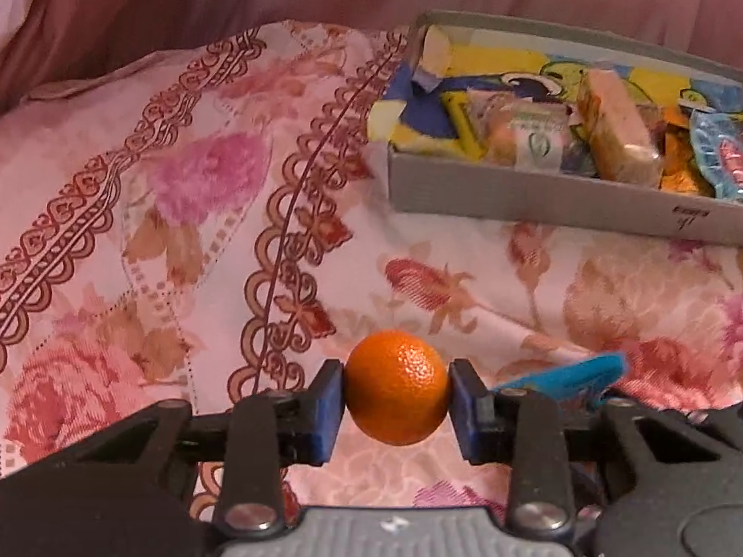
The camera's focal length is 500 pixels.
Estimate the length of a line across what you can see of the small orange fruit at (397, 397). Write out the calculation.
Physical size ≈ 3.2 cm
Edges: (397, 330), (397, 445)
Size in pixels = 445 − 330 = 115 px
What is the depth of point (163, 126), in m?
0.36
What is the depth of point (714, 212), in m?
0.24
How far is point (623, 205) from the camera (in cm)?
24.4
